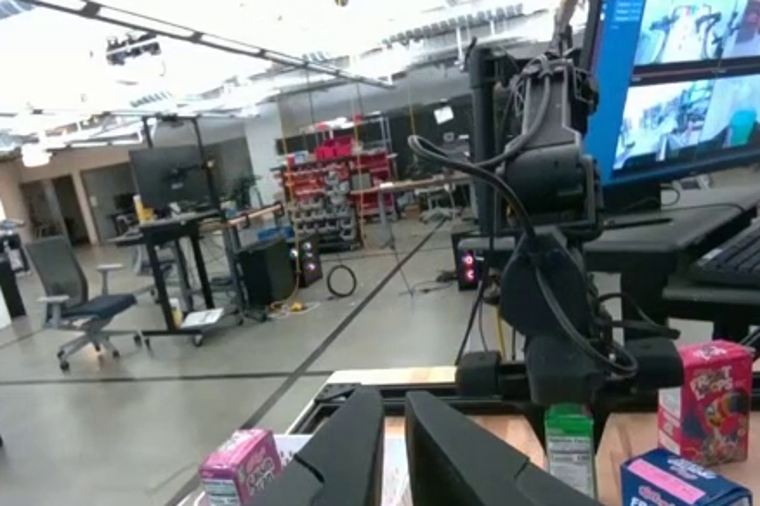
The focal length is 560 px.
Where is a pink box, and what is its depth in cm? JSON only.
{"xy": [242, 467], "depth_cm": 48.3}
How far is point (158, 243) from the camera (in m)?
3.344
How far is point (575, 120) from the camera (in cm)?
42.4
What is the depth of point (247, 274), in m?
3.653
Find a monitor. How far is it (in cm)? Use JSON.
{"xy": [705, 59], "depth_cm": 83.6}
